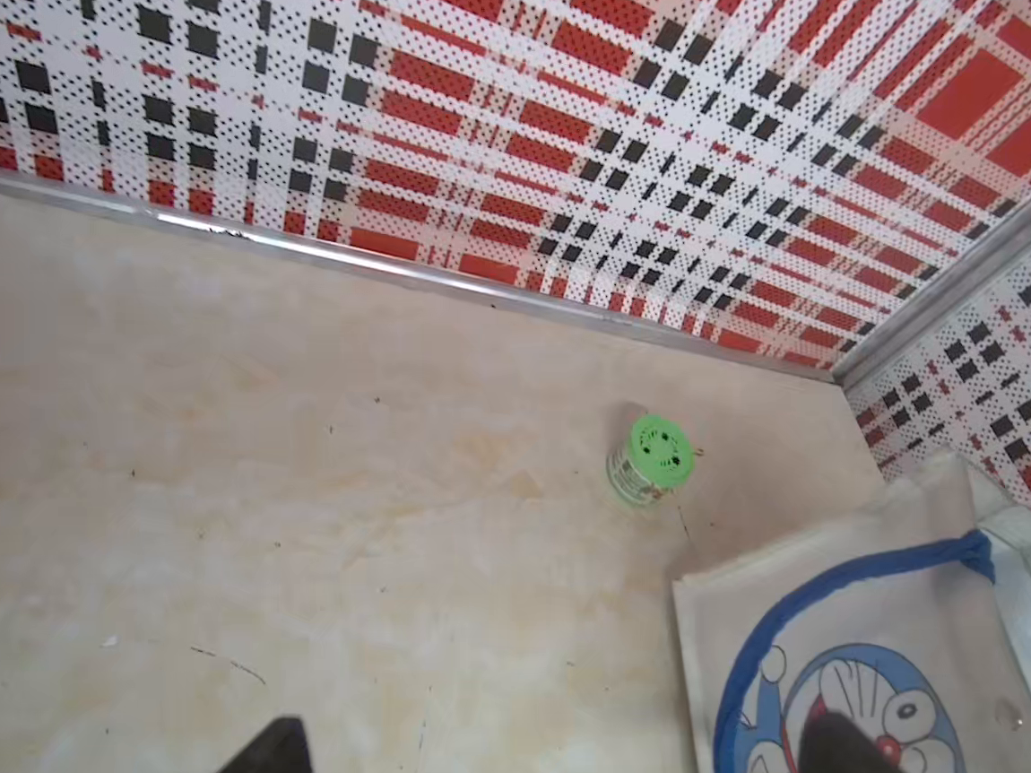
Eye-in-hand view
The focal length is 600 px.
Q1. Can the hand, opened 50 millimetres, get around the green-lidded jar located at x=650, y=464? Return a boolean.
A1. false

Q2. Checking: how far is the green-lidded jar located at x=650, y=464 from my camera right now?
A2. That's 54.7 centimetres.

